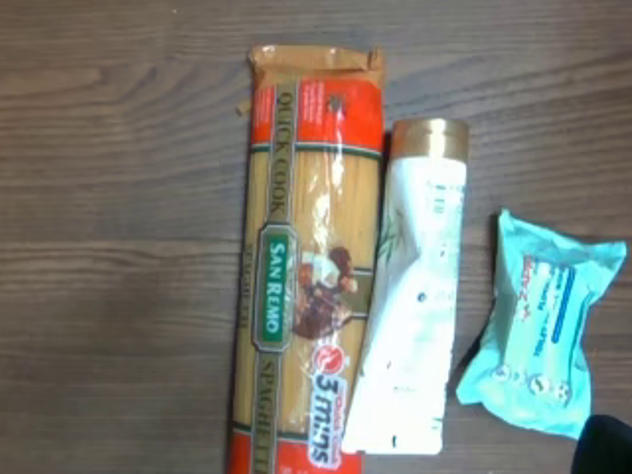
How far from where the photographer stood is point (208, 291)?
0.435 m

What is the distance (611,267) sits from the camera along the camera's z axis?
436 mm

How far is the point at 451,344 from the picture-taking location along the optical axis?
425 millimetres

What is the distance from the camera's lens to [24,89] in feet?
1.413

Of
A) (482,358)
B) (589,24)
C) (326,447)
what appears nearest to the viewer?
(326,447)

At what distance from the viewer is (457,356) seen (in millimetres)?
449

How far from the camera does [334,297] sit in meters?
0.406

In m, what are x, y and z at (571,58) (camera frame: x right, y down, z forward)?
(0.173, -0.123, 0.468)

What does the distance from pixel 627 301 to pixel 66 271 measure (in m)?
0.379

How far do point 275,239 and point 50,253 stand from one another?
159mm

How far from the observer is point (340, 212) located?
16.10 inches

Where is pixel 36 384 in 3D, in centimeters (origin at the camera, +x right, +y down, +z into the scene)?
(-19.2, 10.2, 42.0)

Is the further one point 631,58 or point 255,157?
point 631,58

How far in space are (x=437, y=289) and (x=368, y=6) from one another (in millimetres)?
204

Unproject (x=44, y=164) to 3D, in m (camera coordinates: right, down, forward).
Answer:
(-0.191, -0.051, 0.429)

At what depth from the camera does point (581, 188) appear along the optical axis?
1.518 ft

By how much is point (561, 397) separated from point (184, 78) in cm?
32.2

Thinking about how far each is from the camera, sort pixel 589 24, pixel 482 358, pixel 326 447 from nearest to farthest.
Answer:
pixel 326 447 < pixel 482 358 < pixel 589 24

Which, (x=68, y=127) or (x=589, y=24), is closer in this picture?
(x=68, y=127)

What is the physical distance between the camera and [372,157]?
1.358 feet

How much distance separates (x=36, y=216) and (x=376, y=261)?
0.234m

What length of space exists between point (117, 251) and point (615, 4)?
1.263 feet
